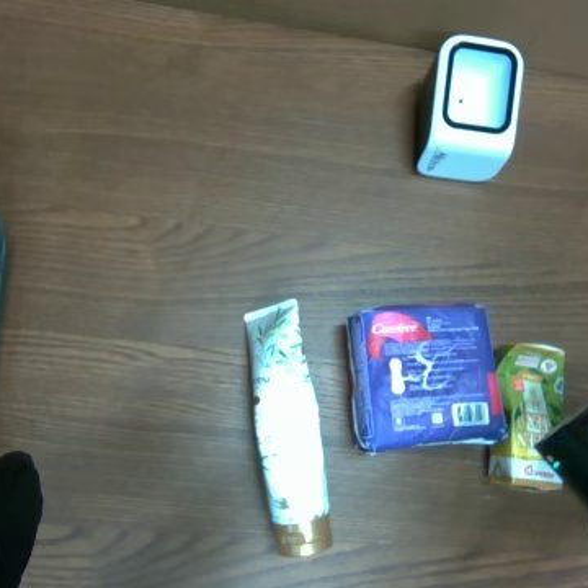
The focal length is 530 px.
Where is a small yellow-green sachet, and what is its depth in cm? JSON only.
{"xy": [528, 414], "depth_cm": 48.9}
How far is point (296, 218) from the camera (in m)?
0.544
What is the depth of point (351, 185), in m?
0.563
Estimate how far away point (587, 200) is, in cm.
60.5
